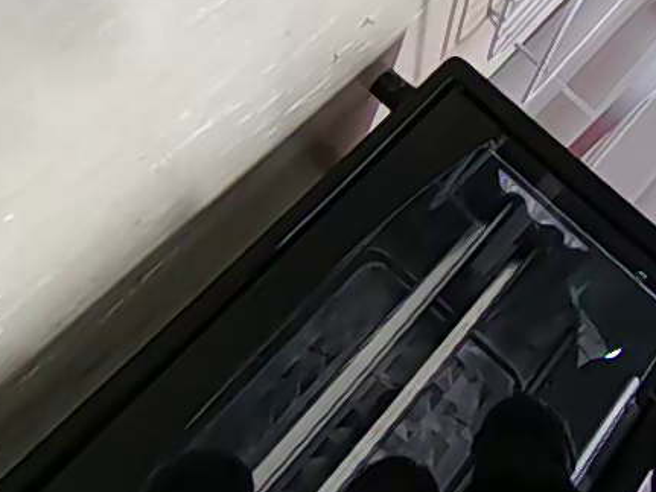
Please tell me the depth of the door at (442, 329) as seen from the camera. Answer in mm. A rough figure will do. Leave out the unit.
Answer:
330
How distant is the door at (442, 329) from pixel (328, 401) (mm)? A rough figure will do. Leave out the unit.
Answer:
50
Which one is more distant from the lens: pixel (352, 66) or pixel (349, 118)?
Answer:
pixel (349, 118)
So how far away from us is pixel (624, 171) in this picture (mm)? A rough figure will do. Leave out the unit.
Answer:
690
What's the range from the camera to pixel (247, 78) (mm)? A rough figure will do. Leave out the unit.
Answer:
253
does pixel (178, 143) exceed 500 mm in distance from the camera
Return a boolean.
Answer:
false
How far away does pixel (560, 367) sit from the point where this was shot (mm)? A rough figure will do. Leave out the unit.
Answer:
328
